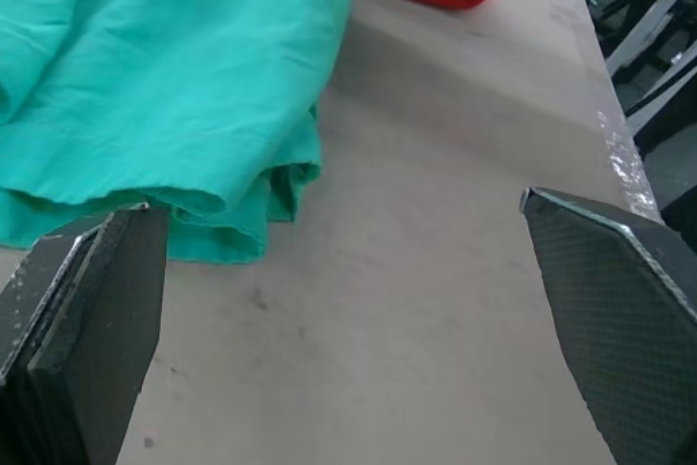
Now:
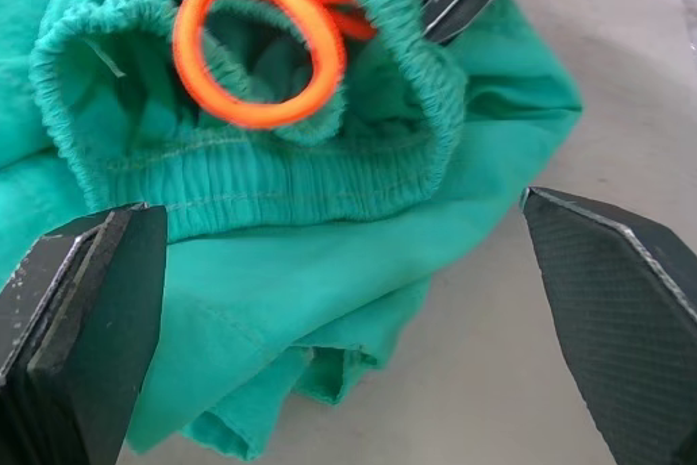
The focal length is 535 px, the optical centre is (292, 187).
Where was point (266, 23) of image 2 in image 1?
moved
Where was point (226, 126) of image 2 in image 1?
hidden
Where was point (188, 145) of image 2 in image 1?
hidden
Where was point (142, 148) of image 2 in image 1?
hidden
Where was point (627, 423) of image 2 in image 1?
on the gripper
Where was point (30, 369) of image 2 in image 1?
on the gripper
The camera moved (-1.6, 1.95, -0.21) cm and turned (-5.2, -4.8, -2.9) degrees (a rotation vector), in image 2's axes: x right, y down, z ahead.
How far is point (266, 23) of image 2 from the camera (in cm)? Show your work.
Same point in image 1: it moved, so can't triangulate
Depth by eye ~ 13.2 cm
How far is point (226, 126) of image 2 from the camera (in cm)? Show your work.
Same point in image 1: hidden, so can't triangulate
Depth by eye ~ 13.4 cm
